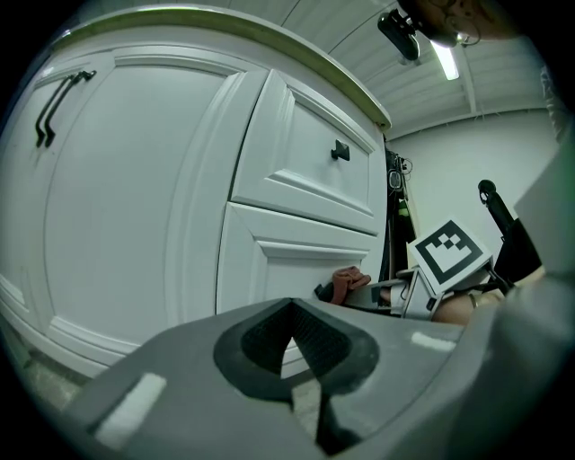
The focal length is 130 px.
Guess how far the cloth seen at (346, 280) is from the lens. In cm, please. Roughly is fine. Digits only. 18
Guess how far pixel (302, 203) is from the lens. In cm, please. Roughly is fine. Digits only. 17
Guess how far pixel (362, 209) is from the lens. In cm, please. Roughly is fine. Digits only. 23
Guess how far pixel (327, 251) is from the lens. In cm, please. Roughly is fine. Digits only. 19
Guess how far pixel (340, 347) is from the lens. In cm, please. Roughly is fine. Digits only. 5
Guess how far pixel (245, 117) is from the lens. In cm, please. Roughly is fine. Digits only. 13
